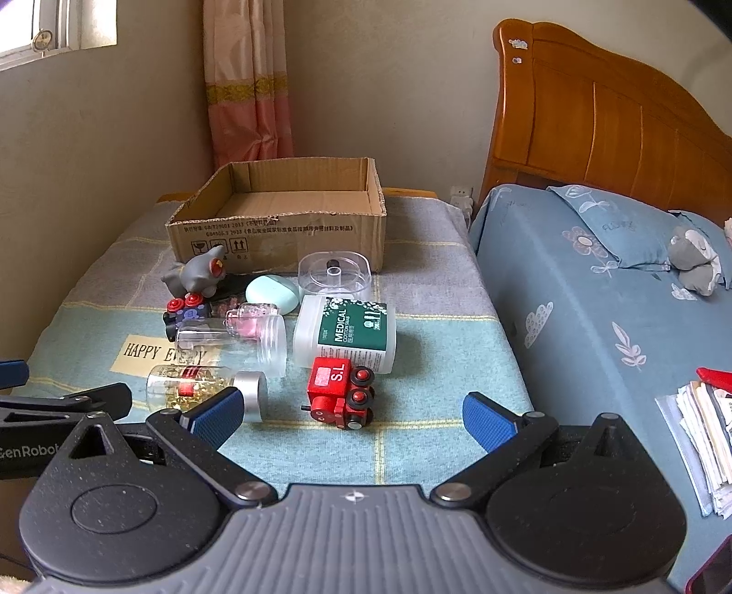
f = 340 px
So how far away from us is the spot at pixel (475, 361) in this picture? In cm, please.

around 31 cm

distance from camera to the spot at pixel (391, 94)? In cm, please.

around 100 cm

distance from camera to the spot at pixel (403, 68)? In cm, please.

around 94 cm

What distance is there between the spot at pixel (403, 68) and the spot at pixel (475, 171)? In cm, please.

around 48 cm

